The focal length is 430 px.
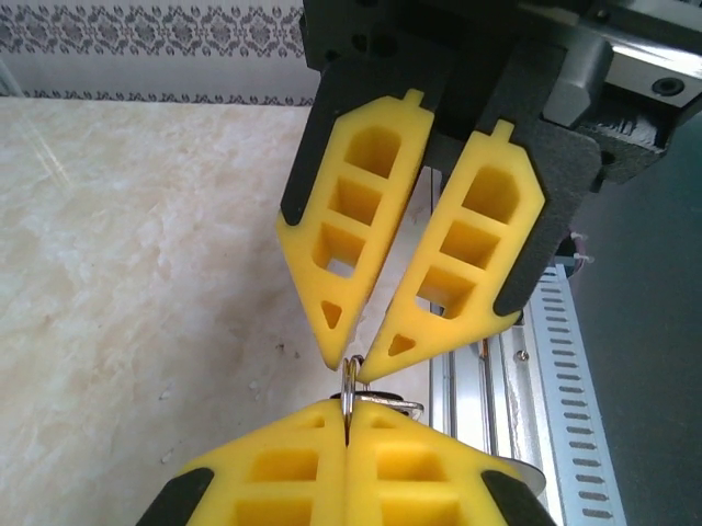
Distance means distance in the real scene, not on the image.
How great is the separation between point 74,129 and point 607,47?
69.8 centimetres

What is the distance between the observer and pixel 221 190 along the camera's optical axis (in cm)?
51.3

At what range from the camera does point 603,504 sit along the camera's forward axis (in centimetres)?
29.1

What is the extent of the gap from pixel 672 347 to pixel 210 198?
18.96 inches

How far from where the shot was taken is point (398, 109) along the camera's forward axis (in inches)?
3.69

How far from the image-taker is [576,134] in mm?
88

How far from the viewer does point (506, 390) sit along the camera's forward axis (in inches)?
13.59

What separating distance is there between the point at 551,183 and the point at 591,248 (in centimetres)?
40.2

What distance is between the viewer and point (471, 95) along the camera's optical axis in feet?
0.348

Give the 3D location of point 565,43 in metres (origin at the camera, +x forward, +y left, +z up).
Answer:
(0.088, -0.046, 0.046)

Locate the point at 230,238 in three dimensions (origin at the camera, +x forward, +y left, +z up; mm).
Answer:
(462, 121, 30)

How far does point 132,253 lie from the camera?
0.455m

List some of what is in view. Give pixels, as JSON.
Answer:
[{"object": "keyring", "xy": [348, 384]}]

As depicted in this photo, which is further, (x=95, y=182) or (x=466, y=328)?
(x=95, y=182)

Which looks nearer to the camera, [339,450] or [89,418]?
[339,450]

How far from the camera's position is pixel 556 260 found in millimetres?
423

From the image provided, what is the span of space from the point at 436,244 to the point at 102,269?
44.2 cm

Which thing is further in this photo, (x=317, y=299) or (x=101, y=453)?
(x=101, y=453)
